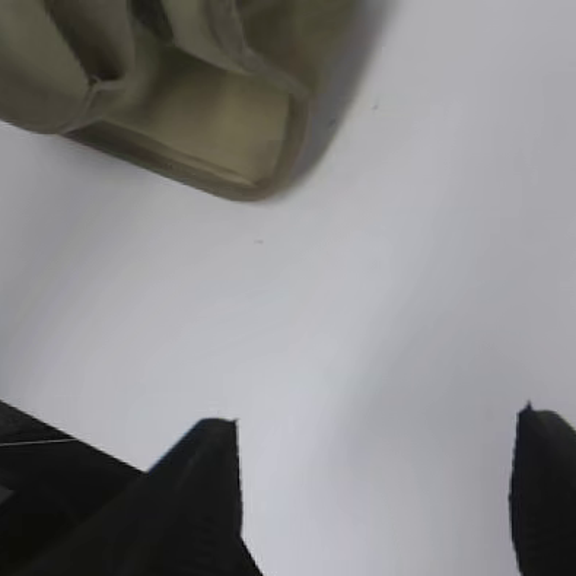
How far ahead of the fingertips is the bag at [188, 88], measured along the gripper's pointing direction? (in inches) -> 11.0 in.
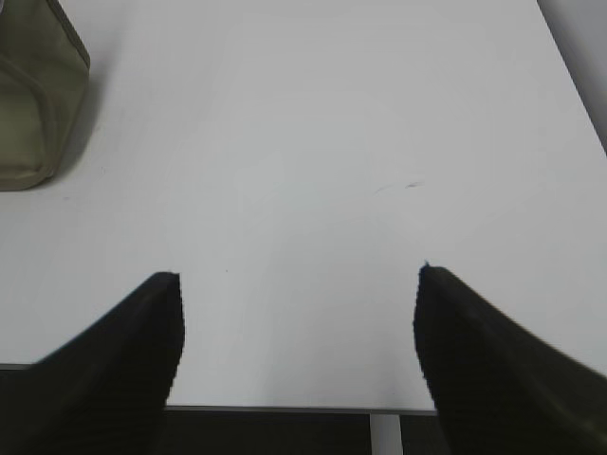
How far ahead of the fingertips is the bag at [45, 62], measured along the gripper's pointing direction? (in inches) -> 11.2 in.
